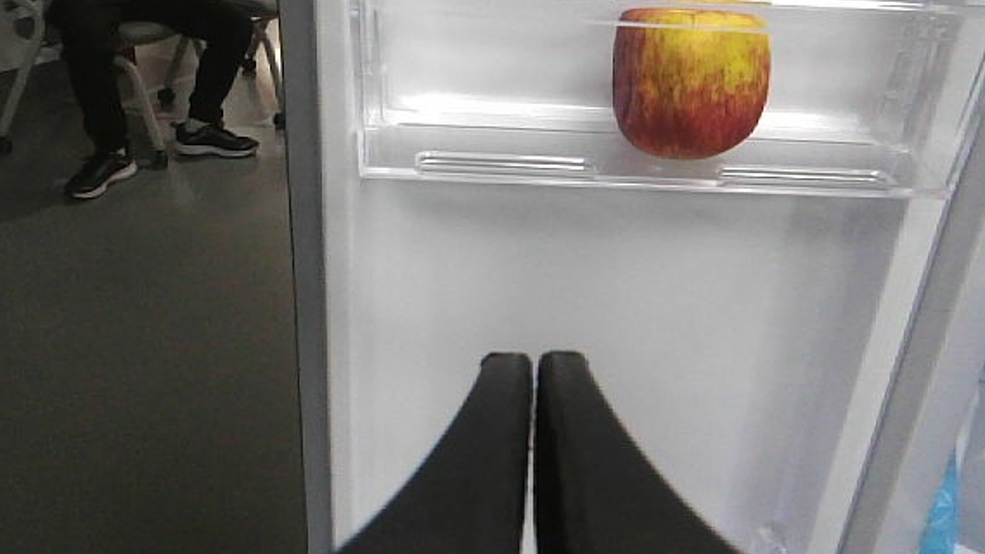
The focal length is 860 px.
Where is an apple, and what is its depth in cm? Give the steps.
Position in the image: (689, 71)
Endpoints: (613, 83), (767, 83)
Size in pixels = 767 - 613 = 154 px
Real size ~ 6.4 cm
Depth = focal length * real size / size in pixels = 860 * 6.4 / 154 = 35.7 cm
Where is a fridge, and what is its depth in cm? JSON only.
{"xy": [783, 302], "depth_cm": 48.3}
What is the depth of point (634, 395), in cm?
50.8
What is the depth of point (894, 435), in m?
0.493
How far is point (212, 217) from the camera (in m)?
2.544
